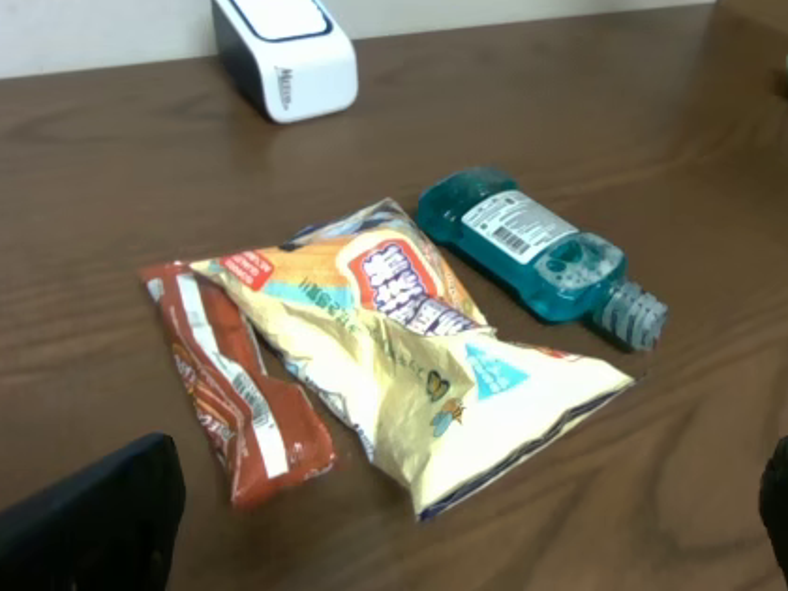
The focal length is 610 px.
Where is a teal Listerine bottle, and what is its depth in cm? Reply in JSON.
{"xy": [558, 263], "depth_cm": 36.6}
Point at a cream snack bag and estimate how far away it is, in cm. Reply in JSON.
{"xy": [456, 400], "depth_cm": 24.4}
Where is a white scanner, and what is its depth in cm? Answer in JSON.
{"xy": [286, 49], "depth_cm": 49.2}
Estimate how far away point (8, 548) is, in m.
0.065
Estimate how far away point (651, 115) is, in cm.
64.2
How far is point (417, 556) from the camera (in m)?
0.259
